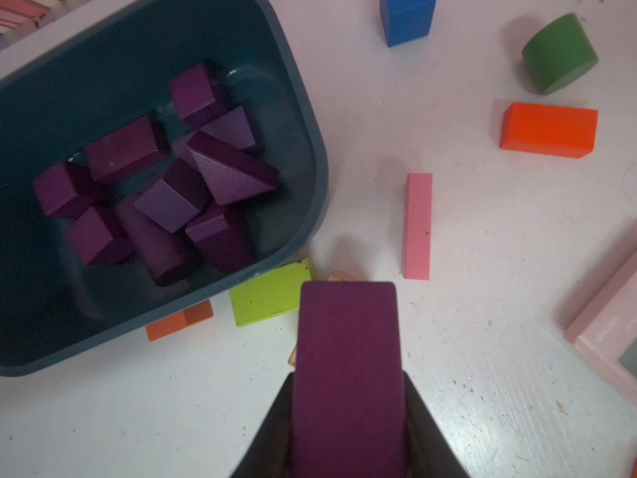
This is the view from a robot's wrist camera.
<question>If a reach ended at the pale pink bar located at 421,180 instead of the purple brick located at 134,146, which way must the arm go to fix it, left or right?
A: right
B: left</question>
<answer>B</answer>
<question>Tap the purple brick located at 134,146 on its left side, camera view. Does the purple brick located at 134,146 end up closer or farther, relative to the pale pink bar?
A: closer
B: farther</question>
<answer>A</answer>
